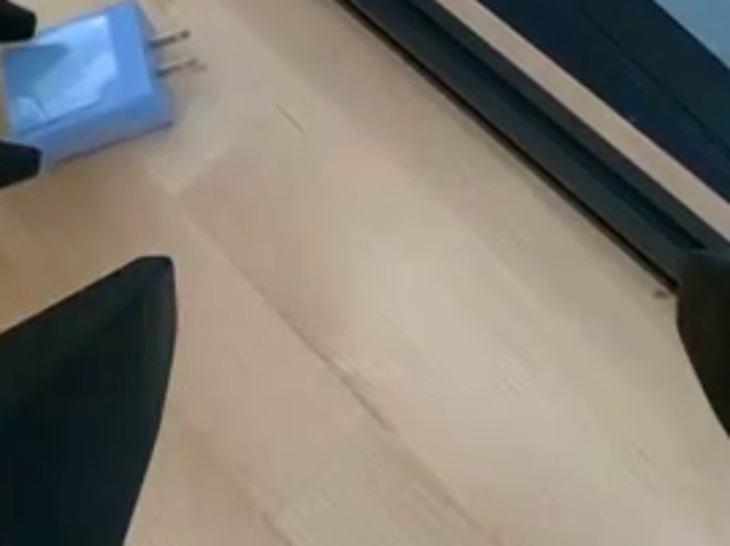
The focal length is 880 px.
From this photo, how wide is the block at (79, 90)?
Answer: 0.060 m.
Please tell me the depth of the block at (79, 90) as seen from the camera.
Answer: 0.323 m.
